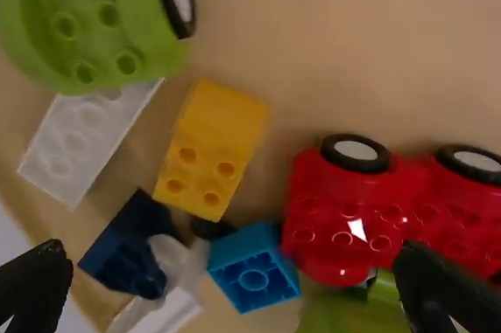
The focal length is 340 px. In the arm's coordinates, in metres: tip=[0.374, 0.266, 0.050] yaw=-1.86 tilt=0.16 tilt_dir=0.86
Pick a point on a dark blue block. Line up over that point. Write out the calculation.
Dark blue block: at (129, 247)
Where the gripper would land: (247, 174)
Error right in the image ≈ -0.049 m
Error up in the image ≈ -0.034 m
Image right, in the arm's axes = (cos(yaw), sin(yaw)) = (cos(-1.86), sin(-1.86)) = (-0.285, -0.958)
Image up, in the arm's axes = (-sin(yaw), cos(yaw)) = (0.958, -0.285)
Move = error right × image right + error up × image up = -0.049 × (-0.285, -0.958) + (-0.034) × (0.958, -0.285) = (-0.019, 0.057) m
Goal = tip + move = (0.374, 0.266) + (-0.019, 0.057) = (0.355, 0.323) m
Length of the move = √((-0.019)² + 0.057²) = 0.060 m
Lined up before the move (within 0.02 m)? 0.060 ≥ 0.02, so no
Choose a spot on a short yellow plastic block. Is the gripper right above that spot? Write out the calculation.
Short yellow plastic block: at (214, 142)
Where the gripper would land: (247, 174)
Error right in the image ≈ -0.013 m
Error up in the image ≈ 0.014 m
Image right, in the arm's axes = (cos(yaw), sin(yaw)) = (cos(-1.86), sin(-1.86)) = (-0.285, -0.958)
Image up, in the arm's axes = (-sin(yaw), cos(yaw)) = (0.958, -0.285)
Move = error right × image right + error up × image up = -0.013 × (-0.285, -0.958) + 0.014 × (0.958, -0.285) = (0.017, 0.008) m
Goal = tip + move = (0.374, 0.266) + (0.017, 0.008) = (0.391, 0.274) m
Length of the move = √(0.017² + 0.008²) = 0.019 m
Lined up (within 0.02 m)? 0.019 < 0.02, so yes
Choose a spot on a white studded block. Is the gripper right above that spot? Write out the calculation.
White studded block: at (85, 137)
Where the gripper would land: (247, 174)
Error right in the image ≈ -0.072 m
Error up in the image ≈ 0.011 m
Image right, in the arm's axes = (cos(yaw), sin(yaw)) = (cos(-1.86), sin(-1.86)) = (-0.285, -0.958)
Image up, in the arm's axes = (-sin(yaw), cos(yaw)) = (0.958, -0.285)
Move = error right × image right + error up × image up = -0.072 × (-0.285, -0.958) + 0.011 × (0.958, -0.285) = (0.031, 0.066) m
Goal = tip + move = (0.374, 0.266) + (0.031, 0.066) = (0.405, 0.332) m
Length of the move = √(0.031² + 0.066²) = 0.073 m
Lined up (within 0.02 m)? 0.073 ≥ 0.02, so no
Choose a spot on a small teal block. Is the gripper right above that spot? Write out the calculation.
Small teal block: at (253, 268)
Where the gripper would land: (247, 174)
Error right in the image ≈ 0.003 m
Error up in the image ≈ -0.043 m
Image right, in the arm's axes = (cos(yaw), sin(yaw)) = (cos(-1.86), sin(-1.86)) = (-0.285, -0.958)
Image up, in the arm's axes = (-sin(yaw), cos(yaw)) = (0.958, -0.285)
Move = error right × image right + error up × image up = 0.003 × (-0.285, -0.958) + (-0.043) × (0.958, -0.285) = (-0.042, 0.009) m
Goal = tip + move = (0.374, 0.266) + (-0.042, 0.009) = (0.332, 0.275) m
Length of the move = √((-0.042)² + 0.009²) = 0.043 m
Lined up (within 0.02 m)? 0.043 ≥ 0.02, so no
